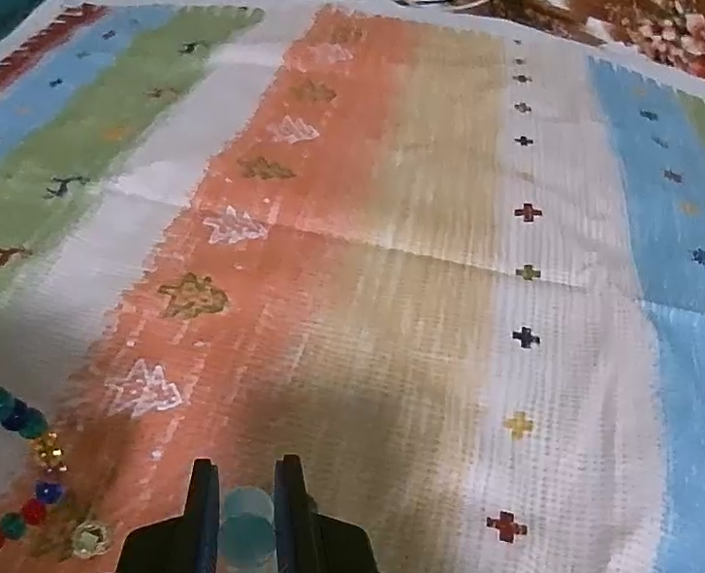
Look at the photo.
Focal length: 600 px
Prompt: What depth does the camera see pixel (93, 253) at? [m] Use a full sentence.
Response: Measured from the camera, pixel (93, 253) is 0.36m away.

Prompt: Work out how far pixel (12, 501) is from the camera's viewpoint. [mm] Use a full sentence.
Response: From where the picture was taken, pixel (12, 501) is about 235mm away.

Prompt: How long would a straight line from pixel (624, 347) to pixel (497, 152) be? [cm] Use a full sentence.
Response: The direct distance between pixel (624, 347) and pixel (497, 152) works out to 21cm.

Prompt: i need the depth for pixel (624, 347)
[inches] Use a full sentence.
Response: Relative to the camera, pixel (624, 347) sits at a depth of 13in.

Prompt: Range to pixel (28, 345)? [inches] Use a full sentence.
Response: Pixel (28, 345) appears at a camera distance of 12in.

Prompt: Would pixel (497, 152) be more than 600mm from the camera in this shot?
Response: No.

